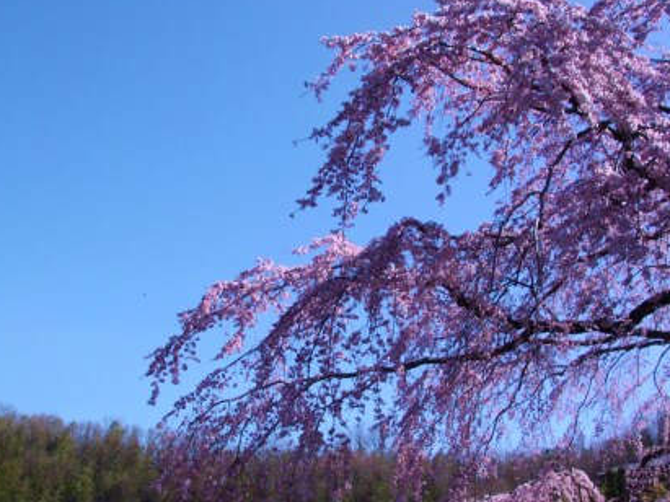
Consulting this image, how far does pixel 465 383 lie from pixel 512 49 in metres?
2.04

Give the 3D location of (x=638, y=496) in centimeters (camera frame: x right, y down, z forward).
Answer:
(264, 214, 667)

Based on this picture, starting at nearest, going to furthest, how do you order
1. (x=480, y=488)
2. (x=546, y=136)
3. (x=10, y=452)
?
(x=546, y=136)
(x=480, y=488)
(x=10, y=452)

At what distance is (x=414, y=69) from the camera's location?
4601 mm

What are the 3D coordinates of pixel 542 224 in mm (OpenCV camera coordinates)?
(1184, -154, 4371)

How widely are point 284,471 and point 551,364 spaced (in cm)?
177

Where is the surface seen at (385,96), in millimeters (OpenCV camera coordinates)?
(296, -903, 4452)

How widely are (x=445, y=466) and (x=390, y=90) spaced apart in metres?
2.50

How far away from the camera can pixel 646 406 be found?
631cm

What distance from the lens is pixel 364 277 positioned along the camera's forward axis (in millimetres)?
4497

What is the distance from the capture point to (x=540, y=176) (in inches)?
212

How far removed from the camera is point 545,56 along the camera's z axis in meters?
4.02

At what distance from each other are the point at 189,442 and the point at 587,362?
2.63m

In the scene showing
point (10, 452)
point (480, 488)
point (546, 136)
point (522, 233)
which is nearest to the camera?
point (522, 233)

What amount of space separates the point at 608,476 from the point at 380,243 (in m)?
8.29

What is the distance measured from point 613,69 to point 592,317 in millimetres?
1421

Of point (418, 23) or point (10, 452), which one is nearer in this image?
point (418, 23)

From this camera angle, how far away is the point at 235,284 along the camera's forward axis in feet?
19.0

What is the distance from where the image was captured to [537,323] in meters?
4.26

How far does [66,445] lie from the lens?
31.2m

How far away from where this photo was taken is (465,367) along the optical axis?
4.63 meters

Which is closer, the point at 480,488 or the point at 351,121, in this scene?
the point at 351,121

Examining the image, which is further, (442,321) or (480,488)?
(480,488)
